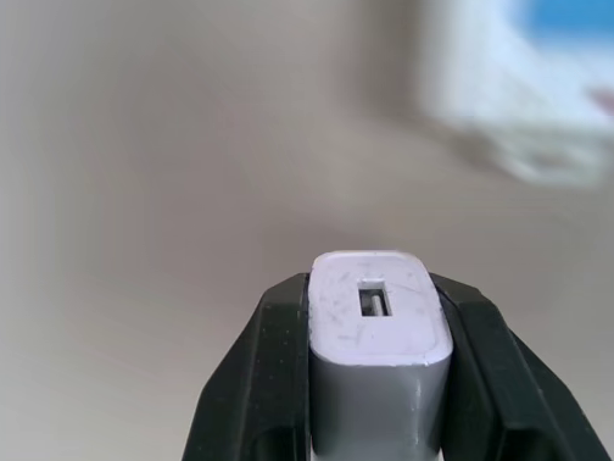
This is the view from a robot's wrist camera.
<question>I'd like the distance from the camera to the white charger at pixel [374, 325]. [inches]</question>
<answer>2.9 in.</answer>
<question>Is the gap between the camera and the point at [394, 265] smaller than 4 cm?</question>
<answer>No.</answer>
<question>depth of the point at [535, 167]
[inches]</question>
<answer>4.3 in.</answer>
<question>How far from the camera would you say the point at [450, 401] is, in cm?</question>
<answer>7.1 cm.</answer>
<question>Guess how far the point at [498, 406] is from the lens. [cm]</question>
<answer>5.9 cm.</answer>
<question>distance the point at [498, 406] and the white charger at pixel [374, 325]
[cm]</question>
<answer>2.2 cm.</answer>
